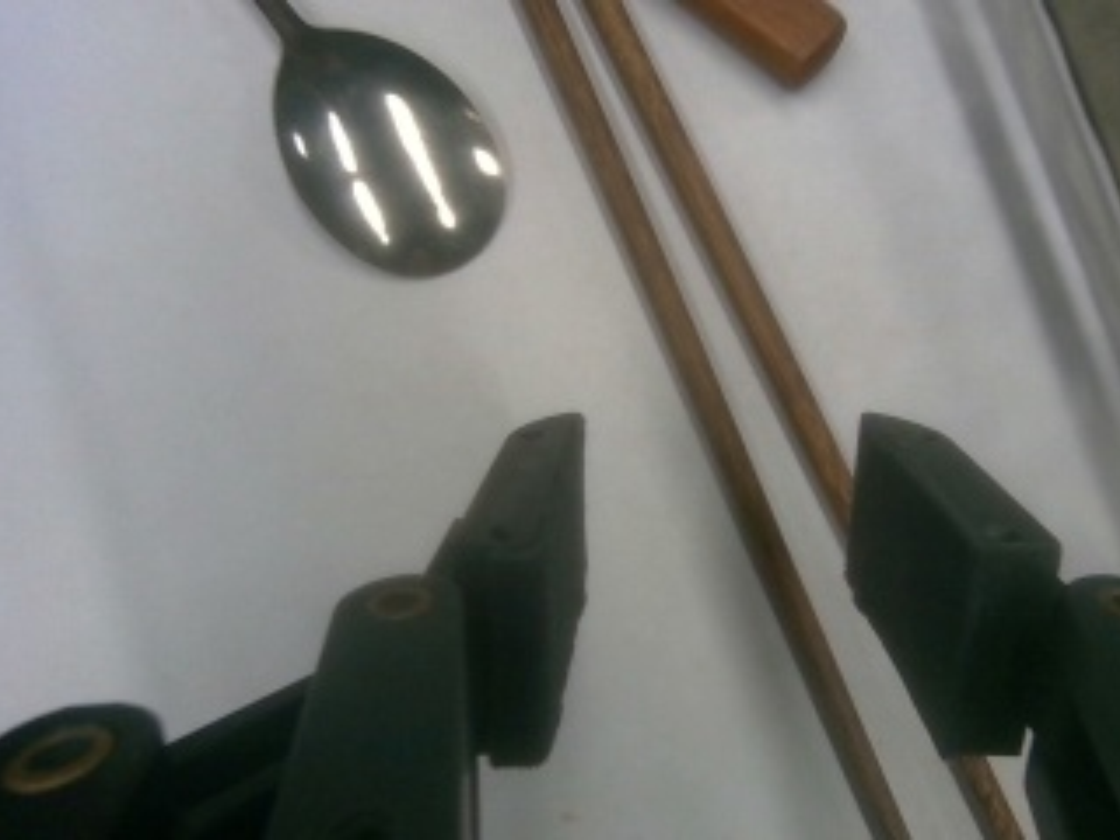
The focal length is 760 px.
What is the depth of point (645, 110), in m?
0.149
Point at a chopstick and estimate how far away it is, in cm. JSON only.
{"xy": [617, 187], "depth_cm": 14.9}
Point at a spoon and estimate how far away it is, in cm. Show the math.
Position in the image: (397, 166)
Opposite edges: (285, 52), (480, 248)
Span in pixels = √((480 - 285)² + (248 - 52)²) = 276 px
Actual span ≈ 5.5 cm
Distance from the camera = focal length × actual span / span in pixels = 760 × 5.5 / 276 = 15.1 cm
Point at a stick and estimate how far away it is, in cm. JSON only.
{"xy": [684, 169], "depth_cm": 14.8}
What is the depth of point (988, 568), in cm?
7.0
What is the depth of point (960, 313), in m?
0.150
